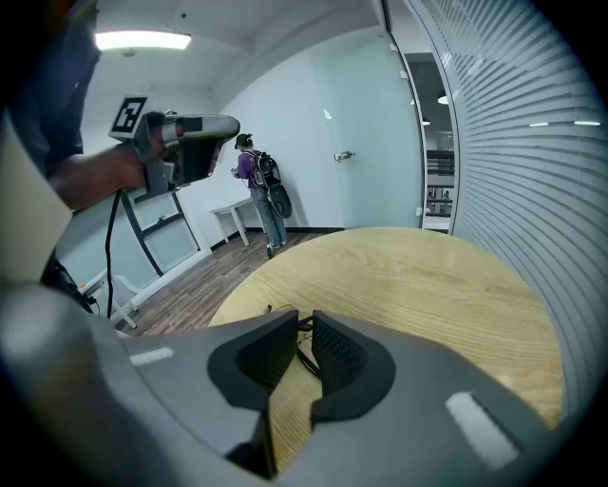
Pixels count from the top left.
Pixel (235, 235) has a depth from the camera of 2.945 m.
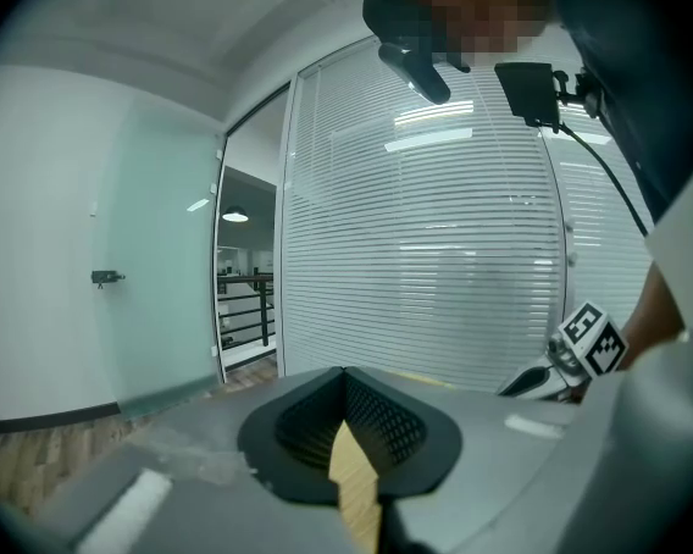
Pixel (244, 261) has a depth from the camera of 2.031 m.
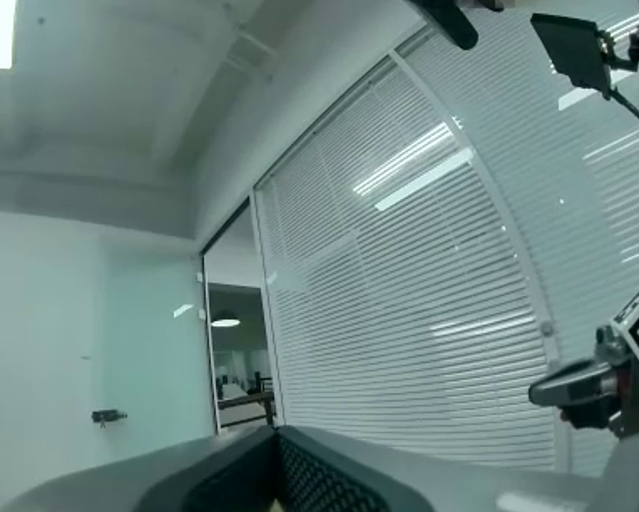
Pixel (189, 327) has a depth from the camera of 1.755 m.
